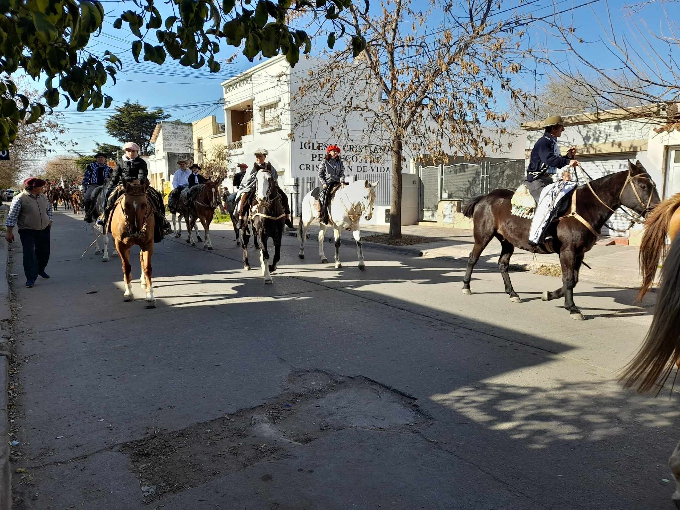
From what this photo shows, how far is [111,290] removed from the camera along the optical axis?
8.30 m

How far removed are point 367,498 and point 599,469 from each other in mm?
1517

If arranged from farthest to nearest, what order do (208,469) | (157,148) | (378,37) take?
(157,148) > (378,37) > (208,469)

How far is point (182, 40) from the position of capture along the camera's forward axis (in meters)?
2.91

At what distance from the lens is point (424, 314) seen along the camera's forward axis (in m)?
6.54

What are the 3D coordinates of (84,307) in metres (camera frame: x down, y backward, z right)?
(0.81, -7.16, -3.98)

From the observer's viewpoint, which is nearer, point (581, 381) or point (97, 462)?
point (97, 462)

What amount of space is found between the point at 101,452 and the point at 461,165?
57.9 feet

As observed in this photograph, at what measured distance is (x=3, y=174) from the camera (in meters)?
27.4

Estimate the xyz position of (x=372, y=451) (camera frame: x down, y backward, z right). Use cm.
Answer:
(135, -317, 22)

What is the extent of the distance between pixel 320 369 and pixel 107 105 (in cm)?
296

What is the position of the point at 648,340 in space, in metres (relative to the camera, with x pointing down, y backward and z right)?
(0.48, -2.60, 1.74)

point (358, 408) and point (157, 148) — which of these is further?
point (157, 148)

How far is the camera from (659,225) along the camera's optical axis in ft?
11.3

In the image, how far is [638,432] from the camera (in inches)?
133

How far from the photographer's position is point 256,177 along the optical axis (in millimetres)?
8828

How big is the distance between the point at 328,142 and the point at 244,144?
24.9 ft

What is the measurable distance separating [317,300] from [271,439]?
4.09 meters

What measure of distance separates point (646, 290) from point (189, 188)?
1340 cm

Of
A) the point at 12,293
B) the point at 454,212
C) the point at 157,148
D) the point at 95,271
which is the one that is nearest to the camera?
the point at 12,293

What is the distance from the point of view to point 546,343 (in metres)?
5.31

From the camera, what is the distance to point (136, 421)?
3.60 metres

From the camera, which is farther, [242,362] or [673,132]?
[673,132]
